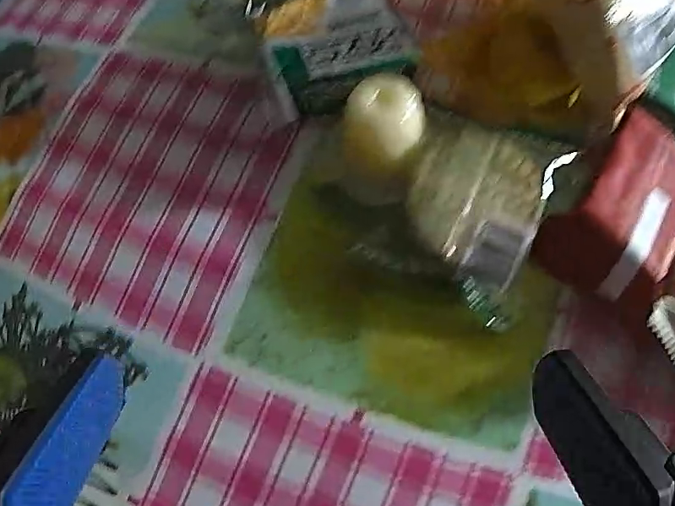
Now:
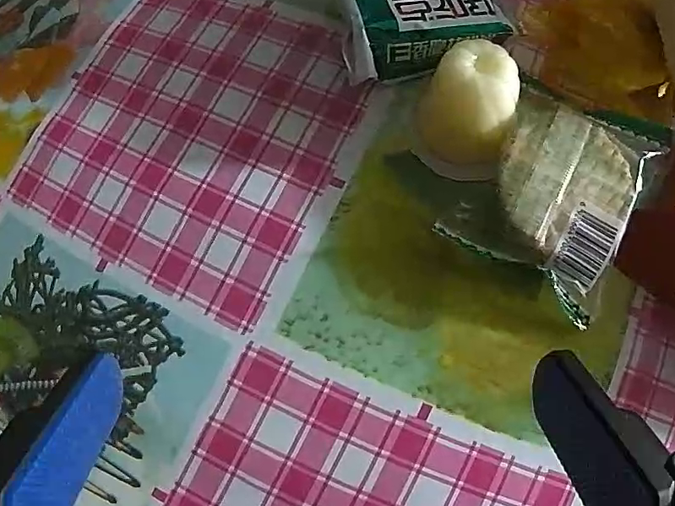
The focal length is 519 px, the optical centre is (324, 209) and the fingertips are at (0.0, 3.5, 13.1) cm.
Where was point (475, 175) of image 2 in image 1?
[387, 200]
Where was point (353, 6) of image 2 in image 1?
[272, 59]
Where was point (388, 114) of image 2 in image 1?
[313, 151]
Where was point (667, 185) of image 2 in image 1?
[585, 187]
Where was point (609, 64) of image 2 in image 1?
[517, 80]
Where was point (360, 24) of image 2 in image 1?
[278, 75]
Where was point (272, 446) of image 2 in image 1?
[225, 452]
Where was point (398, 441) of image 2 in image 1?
[336, 443]
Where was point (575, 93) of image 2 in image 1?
[487, 112]
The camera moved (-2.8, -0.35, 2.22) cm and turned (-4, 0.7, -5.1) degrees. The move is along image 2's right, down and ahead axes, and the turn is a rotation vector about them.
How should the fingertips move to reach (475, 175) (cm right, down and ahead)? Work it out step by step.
In image 1: (387, 200)
Lens distortion: small
Without the rotation = (387, 200) rotated by (4, -0.7, 5.1) degrees = (383, 169)
Disparity in x = 383 - 475 = -92 px
Pixels from centre = 383 - 324 = 59 px
Depth = (focal length × move right - pixels from centre × move ahead) / disparity = (519 × (-2.8) - 59 × 2.22) / (-92) = (-1453.2 - 130.98) / (-92) = -1584.18 / (-92) = 17.2 cm
Right of the camera ≈ 5.2 cm
Down from the camera ≈ -1.1 cm
Offset = (right, down, depth) - fingertips = (5.2, -1.1, 17.2) - (0.0, 3.5, 13.1) = (5.2, -4.6, 4.1) cm
Would closing now pinch that exact spot? no
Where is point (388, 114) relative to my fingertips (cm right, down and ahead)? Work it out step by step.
In image 1: (313, 151)
Lens distortion: small
Without the rotation = (313, 151) rotated by (4, -0.7, 5.1) degrees = (313, 113)
Disparity in x = 313 - 388 = -75 px
Pixels from centre = 313 - 324 = -11 px
Depth = (focal length × move right - pixels from centre × move ahead) / disparity = (519 × (-2.8) - (-11) × 2.22) / (-75) = (-1453.2 - (-24.42)) / (-75) = -1428.78 / (-75) = 19.1 cm
Right of the camera = (x - centre x) × depth / focal length = (388 - 324) × 19.1 / 519 = 2.4 cm
Down from the camera = (y - centre y) × depth / focal length = (114 - 209) × 19.1 / 519 = -3.5 cm
Offset = (right, down, depth) - fingertips = (2.4, -3.5, 19.1) - (0.0, 3.5, 13.1) = (2.4, -7.0, 6.0) cm
Would closing now pinch that exact spot? no
